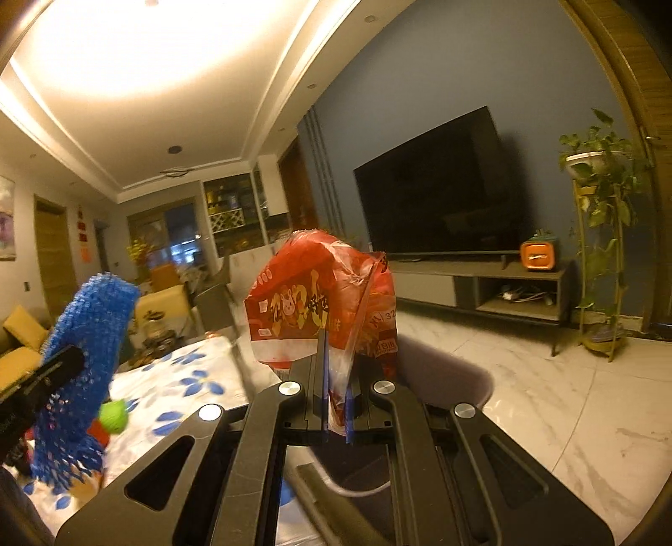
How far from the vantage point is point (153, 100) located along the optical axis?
1.756 m

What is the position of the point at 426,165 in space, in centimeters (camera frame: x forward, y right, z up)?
(155.2, 60.1, 73.4)

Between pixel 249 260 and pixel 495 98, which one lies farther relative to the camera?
pixel 249 260

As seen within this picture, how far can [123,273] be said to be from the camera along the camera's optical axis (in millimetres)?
3917

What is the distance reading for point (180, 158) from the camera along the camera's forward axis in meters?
3.520

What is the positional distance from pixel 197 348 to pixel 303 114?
3482mm

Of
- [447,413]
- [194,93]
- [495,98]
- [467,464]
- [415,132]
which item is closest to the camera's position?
[467,464]

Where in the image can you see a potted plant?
[605,167]

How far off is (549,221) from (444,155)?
757 mm

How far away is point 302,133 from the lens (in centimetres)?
327.9

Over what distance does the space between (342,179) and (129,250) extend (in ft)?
10.577

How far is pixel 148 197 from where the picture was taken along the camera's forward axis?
405.9cm

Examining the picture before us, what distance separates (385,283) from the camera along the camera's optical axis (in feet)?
0.380

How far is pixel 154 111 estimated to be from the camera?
1.957 meters

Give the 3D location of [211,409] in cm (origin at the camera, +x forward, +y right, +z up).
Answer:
(6.5, -3.8, -4.0)

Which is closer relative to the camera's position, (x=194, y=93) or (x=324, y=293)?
(x=324, y=293)

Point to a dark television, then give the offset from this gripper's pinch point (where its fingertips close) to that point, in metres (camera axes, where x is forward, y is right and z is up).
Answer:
(437, 184), offset (1.404, 0.661, 0.632)

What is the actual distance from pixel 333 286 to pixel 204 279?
4.787 m

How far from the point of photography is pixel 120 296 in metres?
0.154
